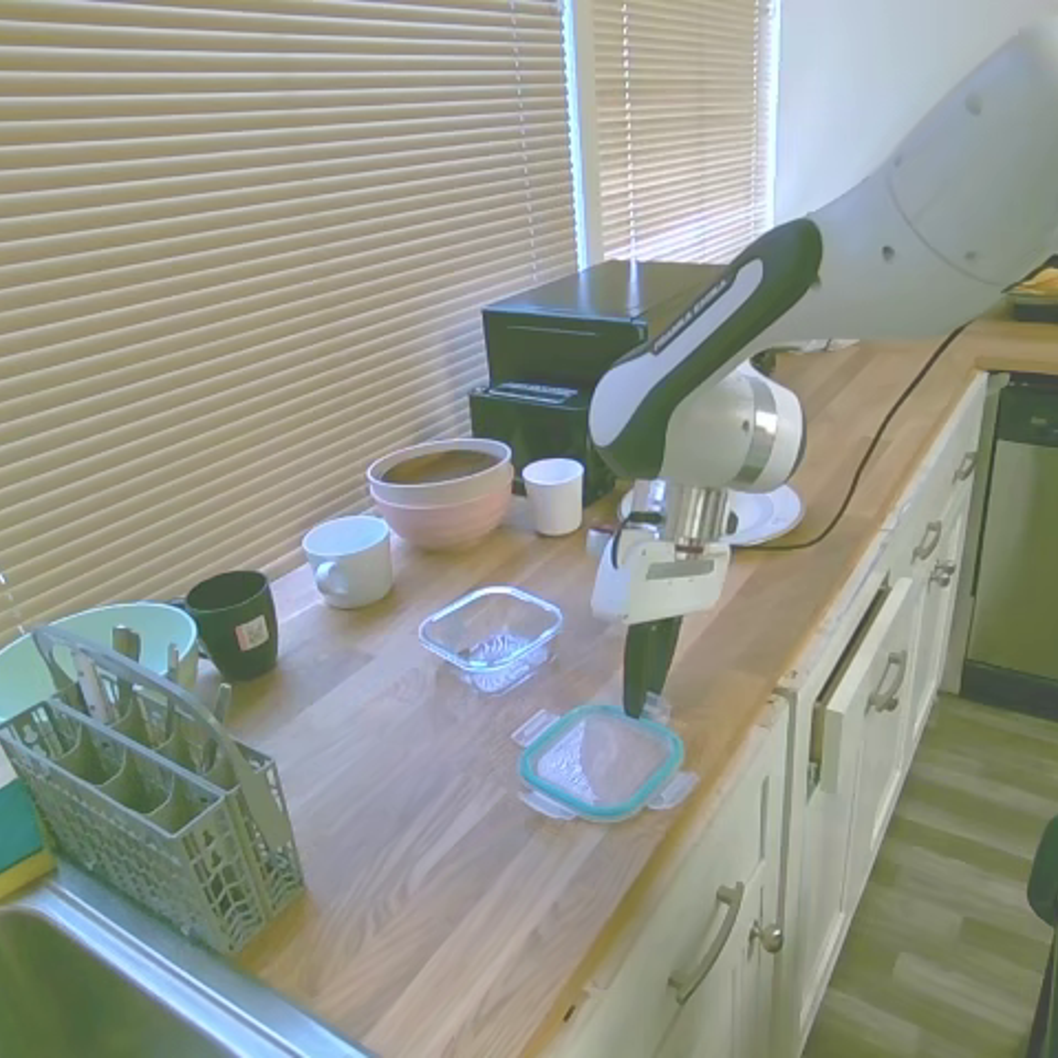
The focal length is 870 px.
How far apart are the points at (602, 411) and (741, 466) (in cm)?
12.0
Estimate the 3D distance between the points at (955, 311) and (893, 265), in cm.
5.0
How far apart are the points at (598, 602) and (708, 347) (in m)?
0.258
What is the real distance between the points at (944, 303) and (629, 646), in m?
0.423
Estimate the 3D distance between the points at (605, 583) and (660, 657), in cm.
13.8
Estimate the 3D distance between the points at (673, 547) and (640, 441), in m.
0.165
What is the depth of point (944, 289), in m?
0.504
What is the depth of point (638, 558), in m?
0.740
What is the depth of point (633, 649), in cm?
81.1
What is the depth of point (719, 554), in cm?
87.6
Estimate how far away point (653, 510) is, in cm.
78.3
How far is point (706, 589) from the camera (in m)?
0.869
